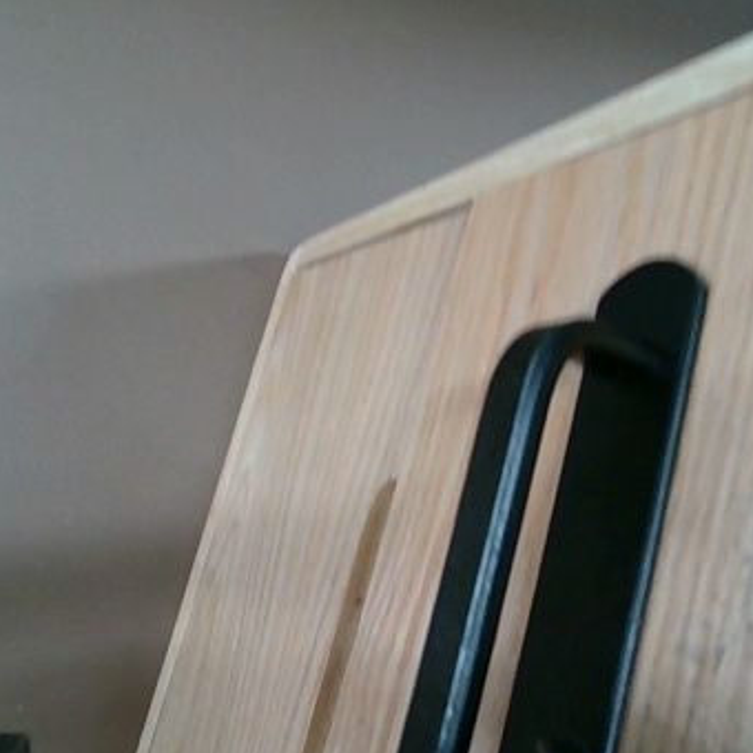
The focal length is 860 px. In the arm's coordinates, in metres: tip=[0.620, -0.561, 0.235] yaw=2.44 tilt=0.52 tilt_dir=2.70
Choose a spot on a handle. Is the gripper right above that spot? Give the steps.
Handle: pixel (636, 348)
Going straight down, the gripper lands at: (45, 535)
Offset right in the image ~ 0.065 m
Offset up in the image ~ 0.068 m
Image right, in the arm's axes = (cos(yaw), sin(yaw)) = (cos(2.44), sin(2.44)) = (-0.764, 0.645)
Image up, in the arm's axes = (-sin(yaw), cos(yaw)) = (-0.645, -0.764)
Move = offset right * image right + offset up * image up = 0.065 * (-0.764, 0.645) + 0.068 * (-0.645, -0.764) = (-0.094, -0.010) m
Target = tip + move = (0.620, -0.561) + (-0.094, -0.010) = (0.526, -0.571) m
Length of the move = sqrt((-0.094)**2 + (-0.010)**2) = 0.095 m
Lined up (within 0.02 m)? 0.095 >= 0.02, so no
